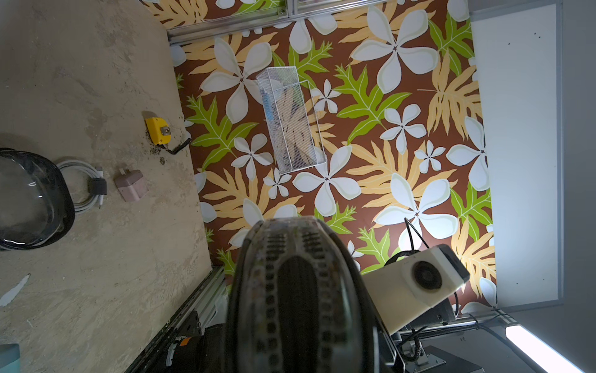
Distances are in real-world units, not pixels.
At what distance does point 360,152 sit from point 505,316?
2.268 feet

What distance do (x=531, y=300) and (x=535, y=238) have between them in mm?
213

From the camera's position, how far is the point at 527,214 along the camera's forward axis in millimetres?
711

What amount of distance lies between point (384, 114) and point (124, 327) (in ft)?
2.62

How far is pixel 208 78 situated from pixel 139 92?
0.899 ft

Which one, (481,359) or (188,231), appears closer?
(188,231)

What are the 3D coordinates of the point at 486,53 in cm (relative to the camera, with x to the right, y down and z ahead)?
(61.9, -39.8, 67.5)

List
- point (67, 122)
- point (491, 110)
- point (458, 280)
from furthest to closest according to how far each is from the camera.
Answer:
point (491, 110)
point (67, 122)
point (458, 280)

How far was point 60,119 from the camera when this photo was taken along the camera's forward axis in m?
0.30

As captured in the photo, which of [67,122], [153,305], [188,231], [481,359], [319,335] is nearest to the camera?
[319,335]

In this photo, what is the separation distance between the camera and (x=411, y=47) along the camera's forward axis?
66.7 cm

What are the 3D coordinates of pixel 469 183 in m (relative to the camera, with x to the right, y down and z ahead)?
(0.568, -0.003, 0.682)

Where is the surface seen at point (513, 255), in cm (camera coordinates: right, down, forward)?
(76.0, 23.3, 72.7)

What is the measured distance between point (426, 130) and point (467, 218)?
0.30 metres

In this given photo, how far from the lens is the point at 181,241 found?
0.54 metres

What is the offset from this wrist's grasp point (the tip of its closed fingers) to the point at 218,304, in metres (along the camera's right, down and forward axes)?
(-0.247, 0.306, 0.570)

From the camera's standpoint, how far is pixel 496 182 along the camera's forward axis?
27.70 inches

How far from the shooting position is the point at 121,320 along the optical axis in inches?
13.75

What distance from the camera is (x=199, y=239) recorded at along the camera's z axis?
0.63 metres

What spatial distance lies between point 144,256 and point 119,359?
15.4 centimetres

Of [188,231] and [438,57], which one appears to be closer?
[188,231]

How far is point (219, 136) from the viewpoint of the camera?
0.71 metres

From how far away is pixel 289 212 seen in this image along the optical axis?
71.5cm

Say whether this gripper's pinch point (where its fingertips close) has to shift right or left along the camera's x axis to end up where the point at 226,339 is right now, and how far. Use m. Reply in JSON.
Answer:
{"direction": "left", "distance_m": 0.019}

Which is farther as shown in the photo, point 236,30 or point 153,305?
point 236,30

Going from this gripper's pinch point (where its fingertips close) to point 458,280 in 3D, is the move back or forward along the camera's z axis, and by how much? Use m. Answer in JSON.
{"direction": "forward", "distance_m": 0.063}

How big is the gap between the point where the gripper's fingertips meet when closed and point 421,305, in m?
0.14
